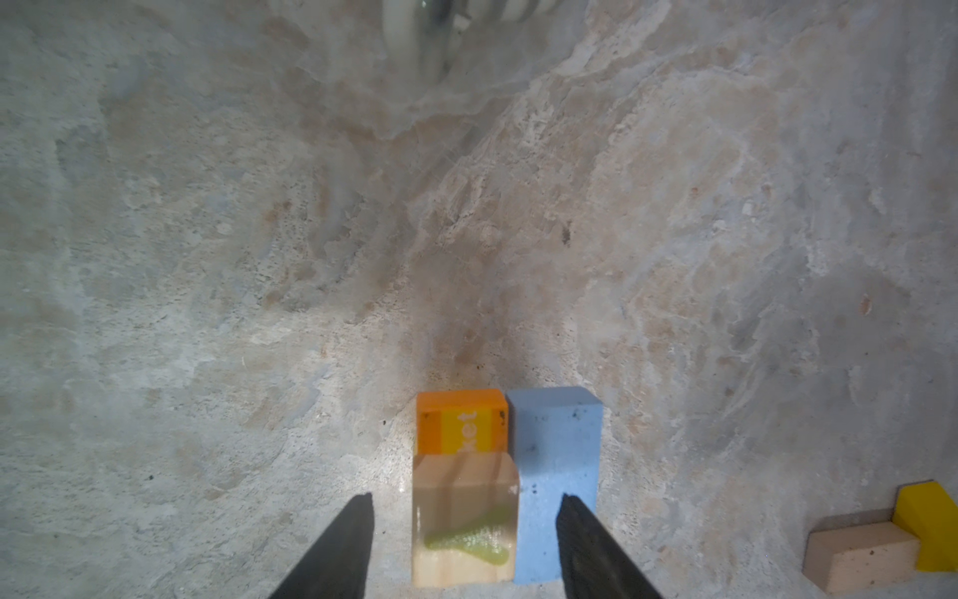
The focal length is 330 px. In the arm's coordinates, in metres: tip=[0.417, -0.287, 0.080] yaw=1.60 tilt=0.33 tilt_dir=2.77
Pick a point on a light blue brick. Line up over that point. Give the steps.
Light blue brick: pixel (554, 417)
Spot straight below the gripper: (459, 514)
Gap right in the image ~ 0.032 m
Gap up in the image ~ 0.020 m
Image right, in the arm's axes = (cos(yaw), sin(yaw)) = (cos(1.60), sin(1.60)) = (-0.029, 1.000)
Image up, in the arm's axes = (-sin(yaw), cos(yaw)) = (-1.000, -0.029)
Move = gap right * image right + gap up * image up = 0.032 * (-0.029, 1.000) + 0.020 * (-1.000, -0.029) = (-0.021, 0.031) m
New position = tip + move = (0.417, -0.287) + (-0.021, 0.031) = (0.396, -0.256) m
Length of the move = sqrt((-0.021)**2 + 0.031**2) = 0.037 m
Lined up before moving (within 0.02 m)? 0.037 >= 0.02, so no
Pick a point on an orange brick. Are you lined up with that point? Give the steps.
Orange brick: pixel (460, 419)
Spot straight below the gripper: (459, 514)
Gap right in the image ~ 0.002 m
Gap up in the image ~ 0.021 m
Image right, in the arm's axes = (cos(yaw), sin(yaw)) = (cos(1.60), sin(1.60)) = (-0.029, 1.000)
Image up, in the arm's axes = (-sin(yaw), cos(yaw)) = (-1.000, -0.029)
Move = gap right * image right + gap up * image up = 0.002 * (-0.029, 1.000) + 0.021 * (-1.000, -0.029) = (-0.021, 0.001) m
New position = tip + move = (0.417, -0.287) + (-0.021, 0.001) = (0.396, -0.286) m
Length of the move = sqrt((-0.021)**2 + 0.001**2) = 0.021 m
Lined up (within 0.02 m)? 0.021 >= 0.02, so no
